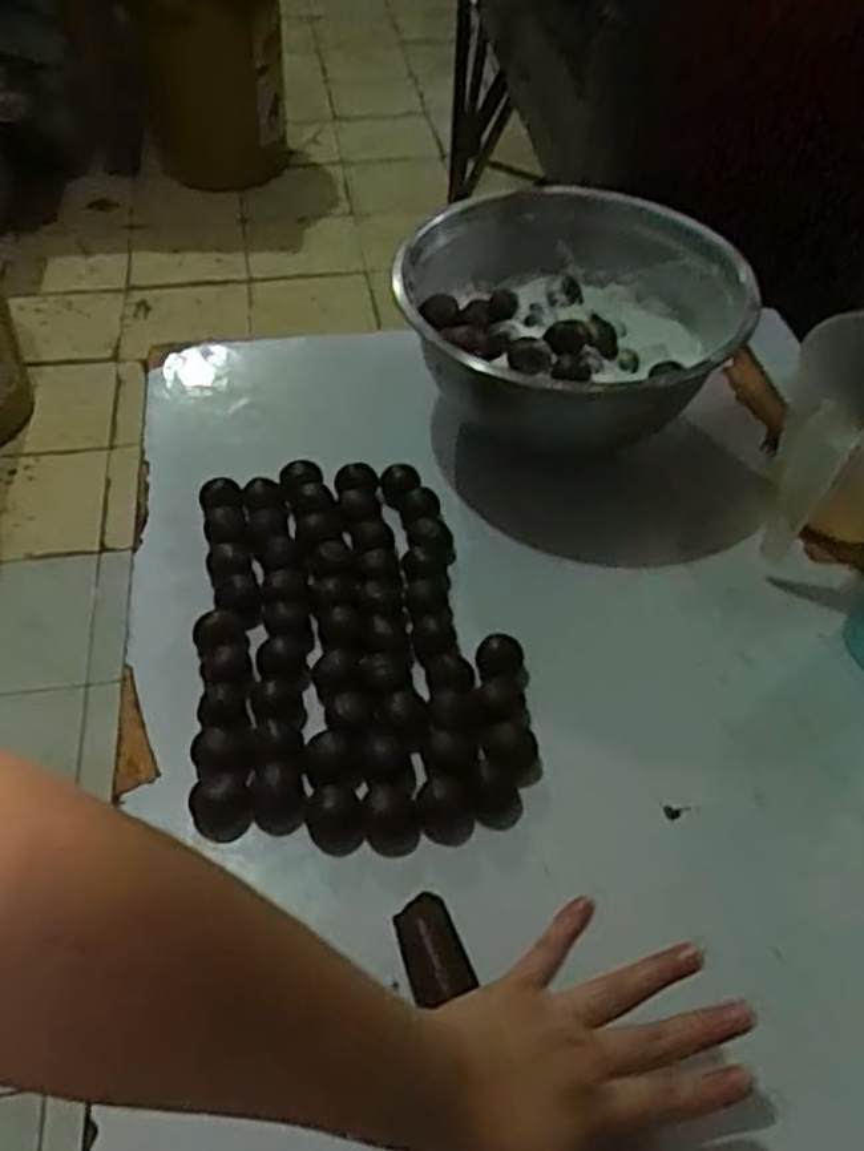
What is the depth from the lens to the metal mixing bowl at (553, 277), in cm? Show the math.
Opposite edges: (395, 305), (761, 305)
Actual size parallel to the image plane ≈ 33.8 cm
Size in the image = 761 − 395 = 366 px
Focal length ≈ 920 px
Distance from the camera = focal length × actual size ÷ size in the image = 920 × 33.8 ÷ 366 = 85.0 cm
